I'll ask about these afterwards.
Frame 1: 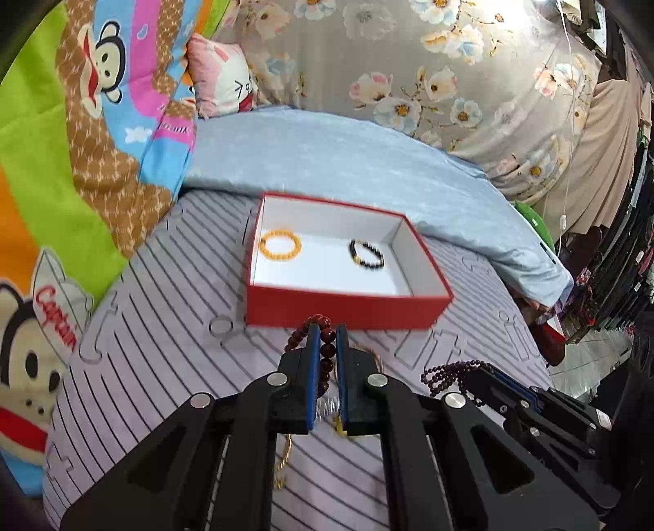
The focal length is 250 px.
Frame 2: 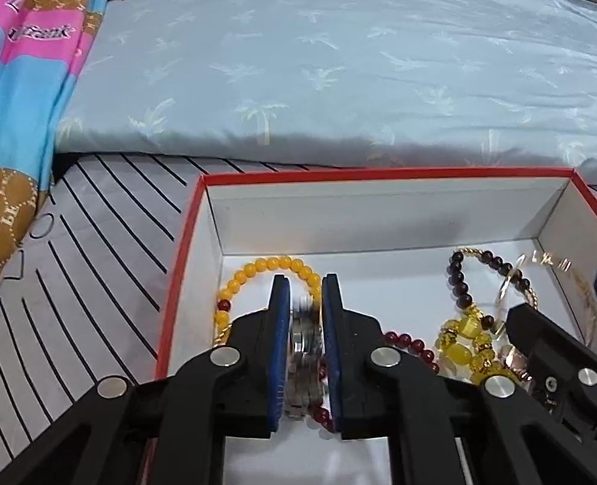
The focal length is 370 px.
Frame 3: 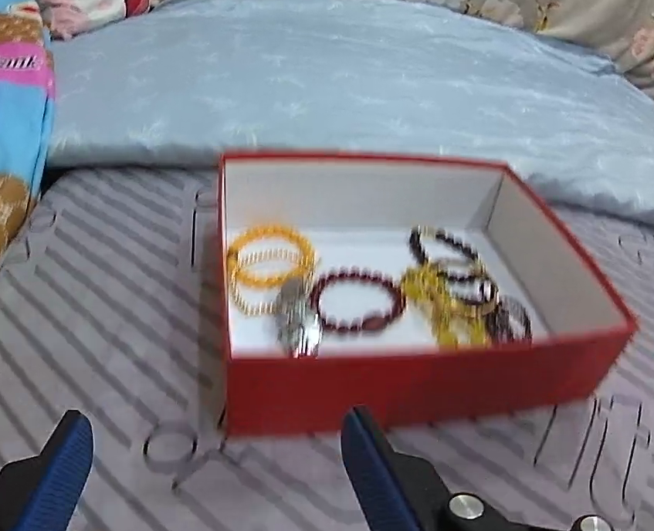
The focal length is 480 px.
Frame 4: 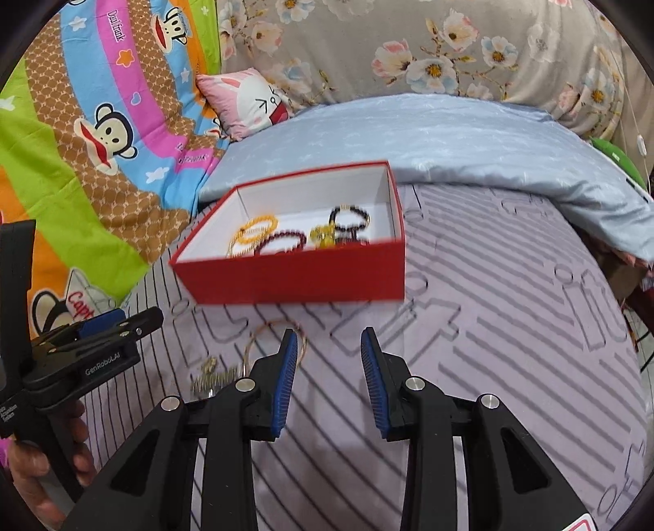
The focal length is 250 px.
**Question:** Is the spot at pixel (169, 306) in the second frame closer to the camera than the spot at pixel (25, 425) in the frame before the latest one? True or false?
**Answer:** true

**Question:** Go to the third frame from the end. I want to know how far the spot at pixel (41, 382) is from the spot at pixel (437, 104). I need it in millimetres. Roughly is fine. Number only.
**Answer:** 354

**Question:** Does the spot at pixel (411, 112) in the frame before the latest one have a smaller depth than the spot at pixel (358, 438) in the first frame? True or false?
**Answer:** false

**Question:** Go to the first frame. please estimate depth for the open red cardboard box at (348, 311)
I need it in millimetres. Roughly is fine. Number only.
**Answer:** 251

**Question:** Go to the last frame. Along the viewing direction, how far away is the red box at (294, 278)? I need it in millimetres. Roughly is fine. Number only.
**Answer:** 214

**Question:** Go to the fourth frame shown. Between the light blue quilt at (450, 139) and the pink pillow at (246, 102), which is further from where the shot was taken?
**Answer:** pink pillow

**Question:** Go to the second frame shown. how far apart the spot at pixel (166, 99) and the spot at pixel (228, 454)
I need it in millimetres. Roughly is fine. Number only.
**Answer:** 268

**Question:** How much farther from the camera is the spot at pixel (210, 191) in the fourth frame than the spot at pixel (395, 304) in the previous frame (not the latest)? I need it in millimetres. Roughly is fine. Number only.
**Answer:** 164

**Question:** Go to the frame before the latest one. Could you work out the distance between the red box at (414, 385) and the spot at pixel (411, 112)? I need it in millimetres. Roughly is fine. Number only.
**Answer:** 381

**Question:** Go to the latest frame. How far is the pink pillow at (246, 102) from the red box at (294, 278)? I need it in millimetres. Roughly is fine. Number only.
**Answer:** 929

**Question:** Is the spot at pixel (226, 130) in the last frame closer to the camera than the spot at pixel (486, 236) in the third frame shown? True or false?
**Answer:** false

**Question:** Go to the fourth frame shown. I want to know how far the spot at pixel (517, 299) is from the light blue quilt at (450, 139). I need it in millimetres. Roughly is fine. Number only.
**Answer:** 414

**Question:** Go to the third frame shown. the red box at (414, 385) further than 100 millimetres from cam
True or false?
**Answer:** true

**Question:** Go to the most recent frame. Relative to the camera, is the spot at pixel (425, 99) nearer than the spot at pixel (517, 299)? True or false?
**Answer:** false

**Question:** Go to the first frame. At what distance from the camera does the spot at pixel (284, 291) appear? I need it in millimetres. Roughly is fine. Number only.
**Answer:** 219

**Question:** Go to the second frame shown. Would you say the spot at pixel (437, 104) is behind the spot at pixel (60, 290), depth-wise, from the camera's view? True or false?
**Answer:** true

